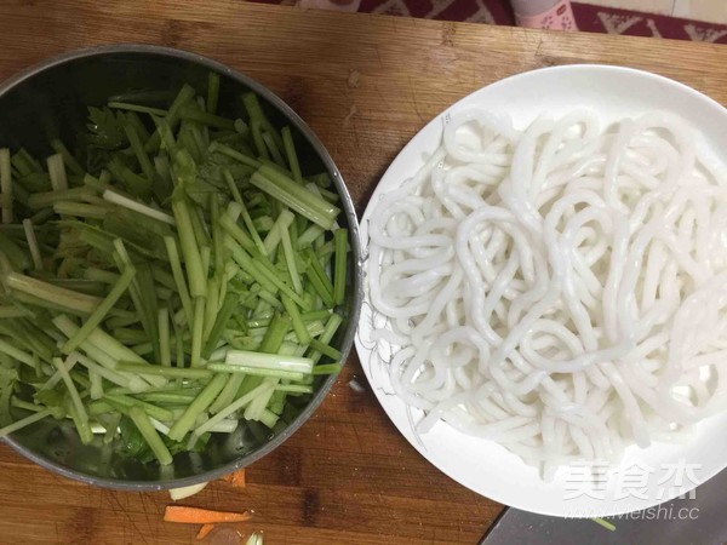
Out of the carrot slice @ [201, 515] and the green celery @ [189, 248], closest to the camera is the green celery.
The span of the carrot slice @ [201, 515] along its longest direction is two inches.
Measured end to end, the green celery @ [189, 248] is approximately two inches.
